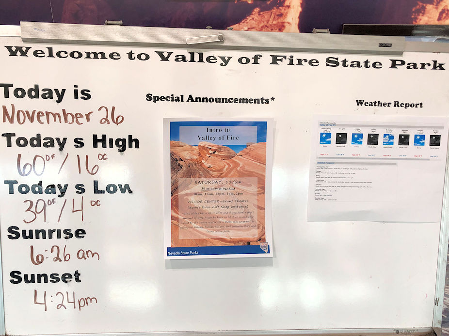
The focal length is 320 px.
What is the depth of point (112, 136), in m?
0.66
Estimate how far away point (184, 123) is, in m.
0.66
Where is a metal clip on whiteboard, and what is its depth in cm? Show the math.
Position in the image: (205, 39)
Edges: (186, 41), (223, 37)
Size in the image = √((223 - 186)² + (41 - 37)²) = 37 px
Real size ≈ 7.6 cm
Depth = focal length · real size / size in the image = 320 · 7.6 / 37 = 65.7 cm
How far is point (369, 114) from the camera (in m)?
0.68
